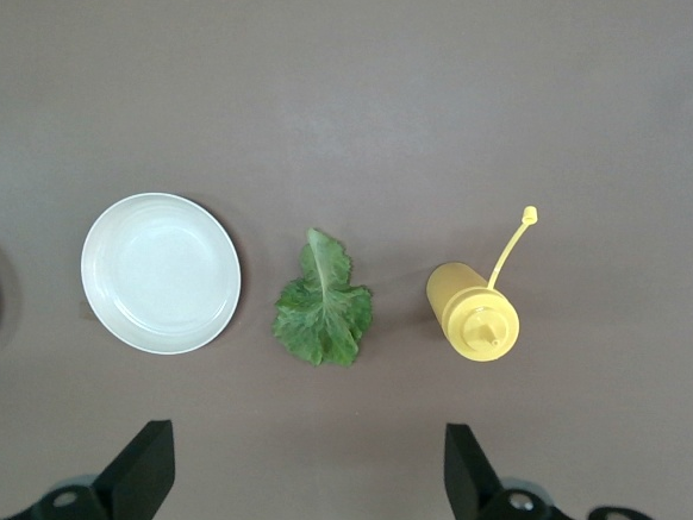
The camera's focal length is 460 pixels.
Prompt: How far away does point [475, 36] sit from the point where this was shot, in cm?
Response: 51.0

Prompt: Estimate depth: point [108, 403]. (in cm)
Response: 60.9

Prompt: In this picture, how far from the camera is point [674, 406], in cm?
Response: 56.0

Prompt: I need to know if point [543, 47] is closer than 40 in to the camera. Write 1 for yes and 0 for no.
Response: 1

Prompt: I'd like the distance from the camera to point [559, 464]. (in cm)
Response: 58.2

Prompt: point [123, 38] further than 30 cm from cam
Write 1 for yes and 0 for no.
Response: 1

